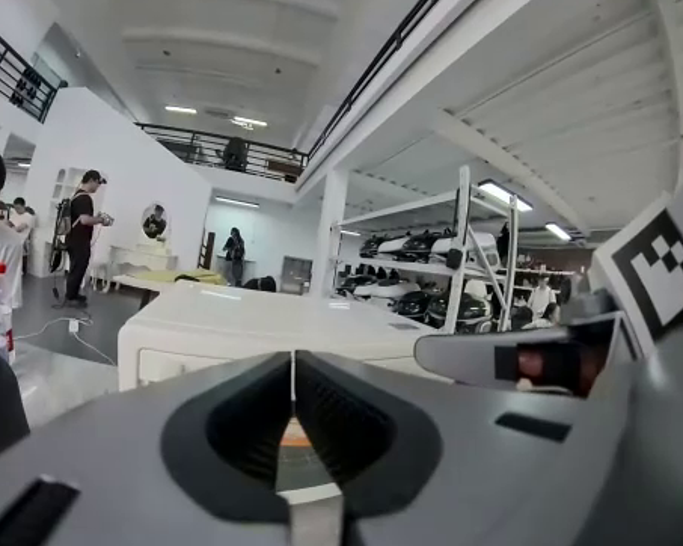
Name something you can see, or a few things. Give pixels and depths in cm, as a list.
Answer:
- toaster oven (260, 325): 23.1 cm

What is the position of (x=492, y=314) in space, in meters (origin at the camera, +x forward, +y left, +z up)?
(1.285, -0.896, -0.260)

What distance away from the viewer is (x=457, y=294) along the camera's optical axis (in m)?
1.153

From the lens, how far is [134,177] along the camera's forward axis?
2.313 meters

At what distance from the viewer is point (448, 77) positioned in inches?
43.65

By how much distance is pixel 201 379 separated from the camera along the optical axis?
71mm

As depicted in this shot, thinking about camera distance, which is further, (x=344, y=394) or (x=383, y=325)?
(x=383, y=325)

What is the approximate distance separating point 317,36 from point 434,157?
3351 mm

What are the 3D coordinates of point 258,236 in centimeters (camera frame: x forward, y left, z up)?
(504.1, 195.2, 86.2)

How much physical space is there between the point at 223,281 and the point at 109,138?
11.120ft

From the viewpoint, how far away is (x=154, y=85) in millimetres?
3389

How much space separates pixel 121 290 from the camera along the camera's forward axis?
2.477 meters

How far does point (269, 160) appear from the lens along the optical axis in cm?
480.7

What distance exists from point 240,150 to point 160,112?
2777 mm

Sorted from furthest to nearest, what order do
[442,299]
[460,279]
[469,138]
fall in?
[469,138]
[442,299]
[460,279]

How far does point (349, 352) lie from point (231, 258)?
4.963 metres

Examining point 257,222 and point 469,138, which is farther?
point 257,222

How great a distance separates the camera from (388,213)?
186.5cm
